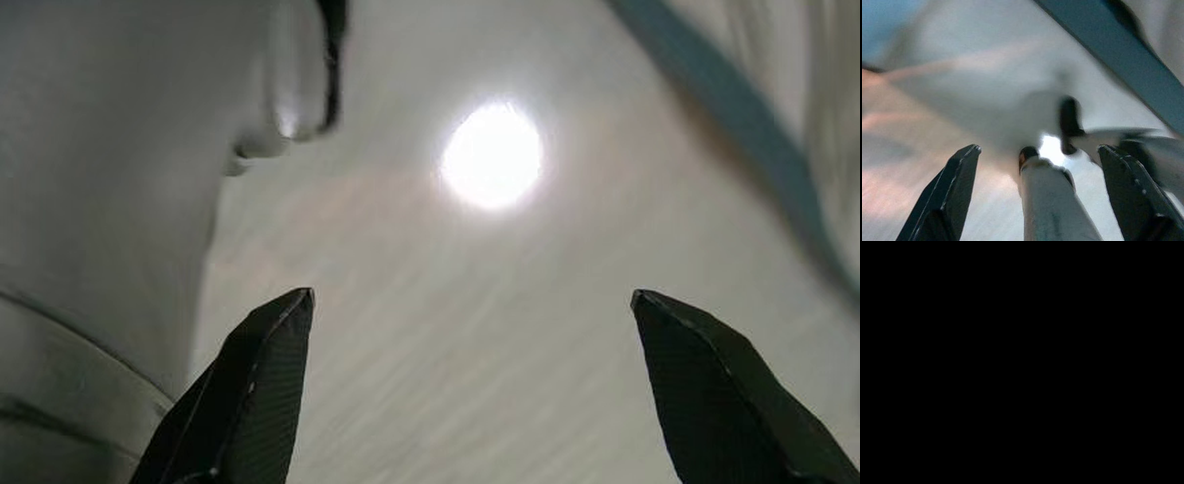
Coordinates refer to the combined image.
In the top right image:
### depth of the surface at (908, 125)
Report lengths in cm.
59.5 cm

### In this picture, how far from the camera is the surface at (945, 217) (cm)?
6.9 cm

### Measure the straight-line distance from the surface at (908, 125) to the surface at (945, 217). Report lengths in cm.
61.2 cm

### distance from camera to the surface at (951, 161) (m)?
0.087 m

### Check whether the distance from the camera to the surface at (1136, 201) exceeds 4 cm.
Yes

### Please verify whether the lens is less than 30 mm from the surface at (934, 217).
No

